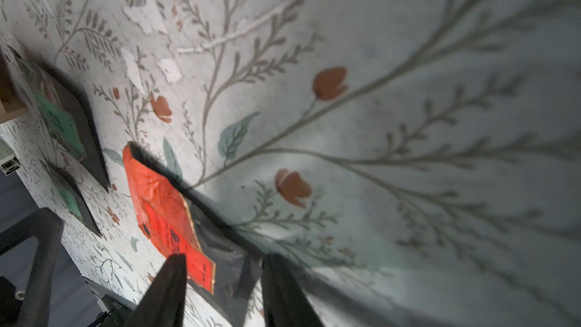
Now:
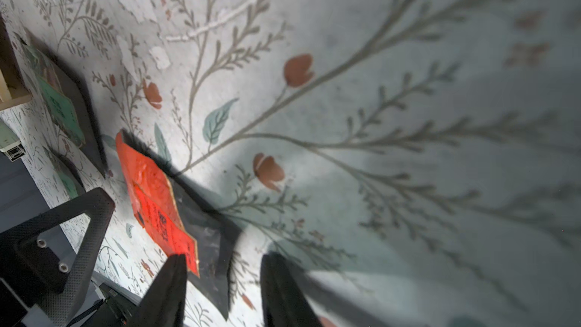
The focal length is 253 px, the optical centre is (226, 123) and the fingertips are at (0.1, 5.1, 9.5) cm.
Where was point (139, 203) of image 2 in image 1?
[147, 217]
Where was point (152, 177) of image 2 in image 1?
[165, 195]
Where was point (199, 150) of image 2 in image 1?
[214, 165]
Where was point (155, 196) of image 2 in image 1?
[169, 215]
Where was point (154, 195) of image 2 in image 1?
[167, 214]
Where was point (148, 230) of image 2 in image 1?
[155, 243]
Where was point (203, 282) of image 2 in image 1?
[216, 299]
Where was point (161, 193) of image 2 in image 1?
[176, 213]
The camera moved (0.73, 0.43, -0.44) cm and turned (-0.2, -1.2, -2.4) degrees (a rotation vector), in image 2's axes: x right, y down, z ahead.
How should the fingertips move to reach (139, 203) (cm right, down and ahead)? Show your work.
Match in image 1: (147, 217)
Lens distortion: small
Without the rotation = (147, 217) rotated by (0.2, 1.2, 2.4) degrees = (149, 212)
Shift in x = 149 - 139 = 10 px
Pixels from centre = 149 - 226 = -77 px
Depth = (focal length × move right - pixels from centre × move ahead) / shift = (253 × 0.73 - (-77) × (-0.44)) / 10 = (184.69 - 33.88) / 10 = 150.81 / 10 = 15.1 cm
Right of the camera ≈ -5.2 cm
Down from the camera ≈ 4.5 cm
Offset = (right, down, depth) - fingertips = (-5.2, 4.5, 15.1) - (0.1, 5.1, 9.5) = (-5.3, -0.6, 5.6) cm
Is that point where the fingertips would close? no
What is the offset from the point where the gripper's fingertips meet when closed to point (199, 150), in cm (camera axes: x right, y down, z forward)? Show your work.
Match in image 1: (214, 165)
Lens distortion: small
Without the rotation = (214, 165) rotated by (0.2, 1.2, 2.4) degrees = (218, 164)
Shift in x = 218 - 199 = 19 px
Pixels from centre = 218 - 226 = -8 px
Depth = (focal length × move right - pixels from centre × move ahead) / shift = (253 × 0.73 - (-8) × (-0.44)) / 19 = (184.69 - 3.52) / 19 = 181.17 / 19 = 9.5 cm
Right of the camera = (x - centre x) × depth / focal length = (199 - 226) × 9.5 / 253 = -1.0 cm
Down from the camera = (y - centre y) × depth / focal length = (150 - 123) × 9.5 / 253 = 1.0 cm
Offset = (right, down, depth) - fingertips = (-1.0, 1.0, 9.5) - (0.1, 5.1, 9.5) = (-1.1, -4.1, 0.0) cm
Is that point where the fingertips would close? no
